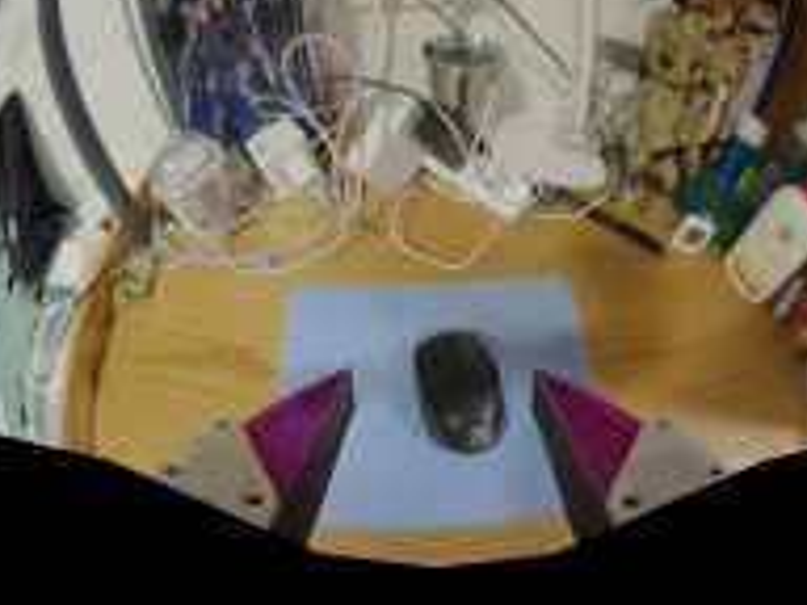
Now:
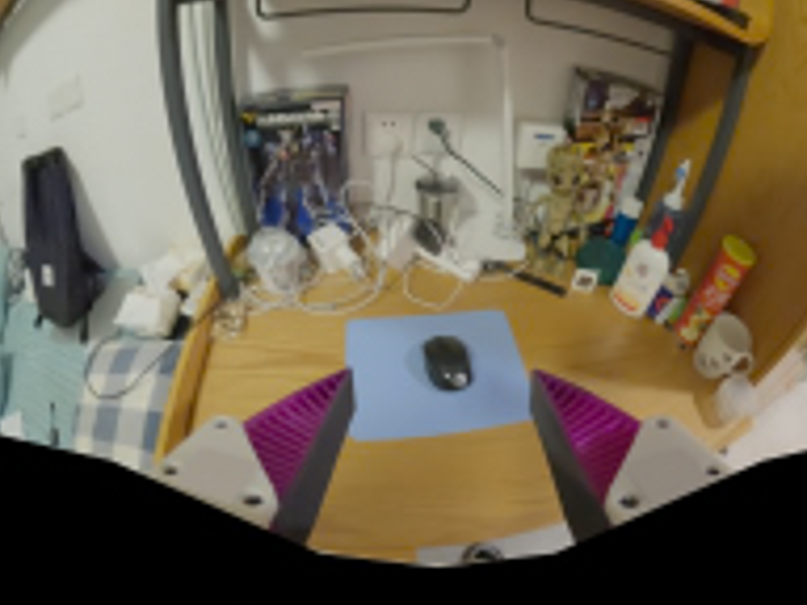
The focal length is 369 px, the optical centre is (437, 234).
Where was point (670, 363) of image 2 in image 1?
[785, 384]
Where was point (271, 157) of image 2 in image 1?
[188, 25]
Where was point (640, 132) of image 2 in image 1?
[768, 25]
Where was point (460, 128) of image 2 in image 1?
out of view
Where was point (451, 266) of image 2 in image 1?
[482, 192]
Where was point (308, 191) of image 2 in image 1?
[246, 69]
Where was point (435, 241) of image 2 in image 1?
[453, 146]
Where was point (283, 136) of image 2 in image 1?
out of view
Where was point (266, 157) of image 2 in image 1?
[184, 27]
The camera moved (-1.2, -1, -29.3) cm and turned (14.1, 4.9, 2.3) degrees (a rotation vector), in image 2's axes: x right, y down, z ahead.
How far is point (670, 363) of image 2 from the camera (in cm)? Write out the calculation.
Same point in image 1: (785, 384)
Lens distortion: too large to triangulate
Estimated depth ≈ 52.2 cm
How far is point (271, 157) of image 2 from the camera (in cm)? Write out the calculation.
Same point in image 1: (188, 25)
Lens distortion: too large to triangulate
Estimated depth ≈ 59.5 cm
